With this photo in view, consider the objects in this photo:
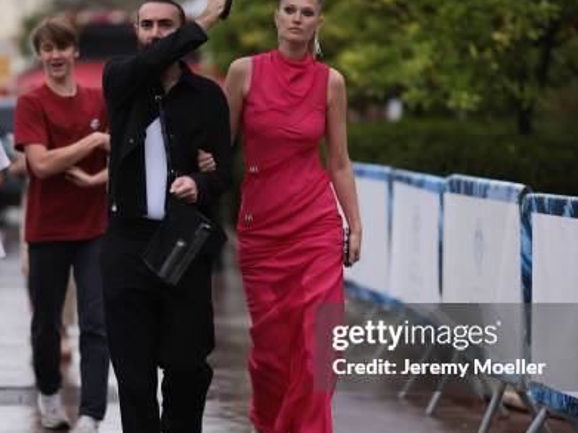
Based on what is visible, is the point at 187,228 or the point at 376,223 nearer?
the point at 187,228

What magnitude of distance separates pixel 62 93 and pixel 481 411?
2.96m

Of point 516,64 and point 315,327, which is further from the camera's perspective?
point 516,64

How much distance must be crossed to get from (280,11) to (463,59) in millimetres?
6703

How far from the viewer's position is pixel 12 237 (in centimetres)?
2468

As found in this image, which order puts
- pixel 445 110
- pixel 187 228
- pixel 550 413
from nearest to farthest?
pixel 187 228 → pixel 550 413 → pixel 445 110

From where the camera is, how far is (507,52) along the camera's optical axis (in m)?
14.0

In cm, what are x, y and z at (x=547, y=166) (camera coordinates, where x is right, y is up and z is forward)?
(173, 33, 1258)

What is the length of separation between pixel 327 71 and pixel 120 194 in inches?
39.4

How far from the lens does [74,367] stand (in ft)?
38.1

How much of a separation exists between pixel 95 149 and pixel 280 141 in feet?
5.48

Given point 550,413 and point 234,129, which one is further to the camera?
point 550,413

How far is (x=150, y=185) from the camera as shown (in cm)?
686

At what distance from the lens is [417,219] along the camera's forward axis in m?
11.1

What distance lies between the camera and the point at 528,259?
8.13 m

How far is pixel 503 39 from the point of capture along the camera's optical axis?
13.2 metres

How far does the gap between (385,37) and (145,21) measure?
12763 mm

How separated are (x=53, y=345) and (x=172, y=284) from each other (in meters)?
2.31

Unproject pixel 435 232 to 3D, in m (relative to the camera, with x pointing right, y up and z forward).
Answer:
(0.81, -0.09, 10.47)

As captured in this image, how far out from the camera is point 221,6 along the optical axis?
22.0 feet

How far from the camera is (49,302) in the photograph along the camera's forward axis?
28.8 ft

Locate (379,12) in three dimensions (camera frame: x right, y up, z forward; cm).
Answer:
(82, 185, 1710)

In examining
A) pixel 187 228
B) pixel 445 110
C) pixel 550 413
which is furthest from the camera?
pixel 445 110
